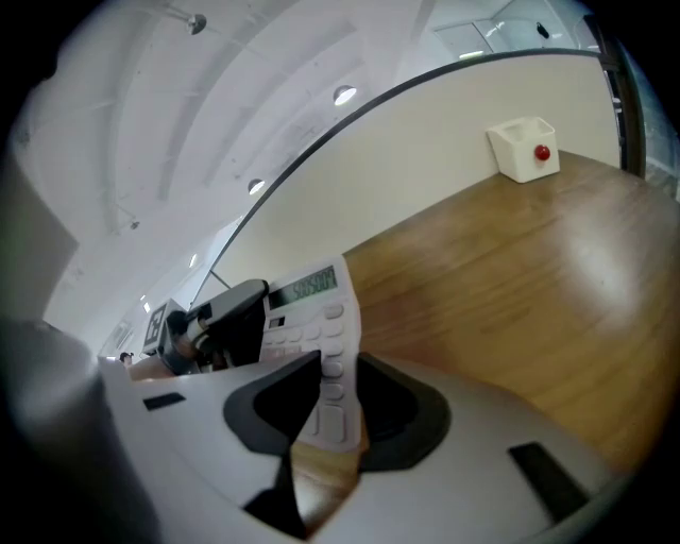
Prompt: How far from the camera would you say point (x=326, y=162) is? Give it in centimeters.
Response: roughly 32.6 cm

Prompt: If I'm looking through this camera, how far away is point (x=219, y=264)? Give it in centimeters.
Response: roughly 59.7 cm

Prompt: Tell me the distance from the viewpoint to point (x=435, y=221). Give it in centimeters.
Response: roughly 28.8 cm

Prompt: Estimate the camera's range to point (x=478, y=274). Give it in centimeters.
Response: roughly 16.1 cm

